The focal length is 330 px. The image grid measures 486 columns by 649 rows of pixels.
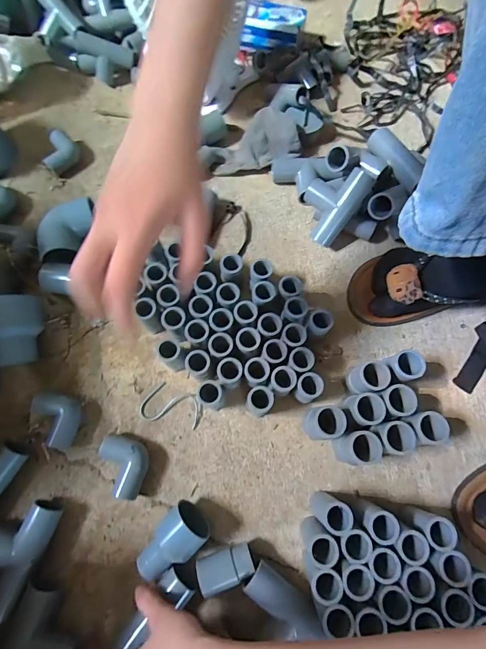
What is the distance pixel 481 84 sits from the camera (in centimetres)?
17.6

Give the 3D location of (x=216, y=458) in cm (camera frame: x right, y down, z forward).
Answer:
(-3.2, 15.8, 39.1)

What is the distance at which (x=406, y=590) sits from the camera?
0.299m

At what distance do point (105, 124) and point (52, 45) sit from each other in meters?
0.181

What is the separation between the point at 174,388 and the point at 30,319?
0.194 metres

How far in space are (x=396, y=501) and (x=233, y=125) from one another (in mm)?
597

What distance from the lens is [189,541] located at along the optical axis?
33.0 cm

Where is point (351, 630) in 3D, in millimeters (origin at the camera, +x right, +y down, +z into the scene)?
(95, 268, 290)

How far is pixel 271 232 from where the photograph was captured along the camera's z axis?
1.614 ft

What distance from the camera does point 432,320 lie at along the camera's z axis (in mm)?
450

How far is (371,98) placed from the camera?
56.1cm

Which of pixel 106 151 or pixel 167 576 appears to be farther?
pixel 106 151

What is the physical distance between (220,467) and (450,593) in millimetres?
242

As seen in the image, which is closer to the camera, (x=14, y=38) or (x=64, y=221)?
(x=64, y=221)

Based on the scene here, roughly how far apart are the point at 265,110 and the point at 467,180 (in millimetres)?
402

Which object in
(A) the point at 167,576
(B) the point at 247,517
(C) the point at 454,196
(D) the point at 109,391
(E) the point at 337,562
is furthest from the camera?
(D) the point at 109,391

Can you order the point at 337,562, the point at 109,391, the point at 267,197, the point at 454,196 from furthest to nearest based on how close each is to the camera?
the point at 267,197, the point at 109,391, the point at 337,562, the point at 454,196

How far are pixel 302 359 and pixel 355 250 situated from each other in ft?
0.670

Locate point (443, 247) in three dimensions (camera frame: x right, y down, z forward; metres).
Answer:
(0.155, -0.060, 0.257)

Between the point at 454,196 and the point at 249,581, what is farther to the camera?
the point at 249,581

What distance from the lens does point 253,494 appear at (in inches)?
15.02

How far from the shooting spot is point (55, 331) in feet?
1.456

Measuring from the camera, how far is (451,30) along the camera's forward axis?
0.589 meters
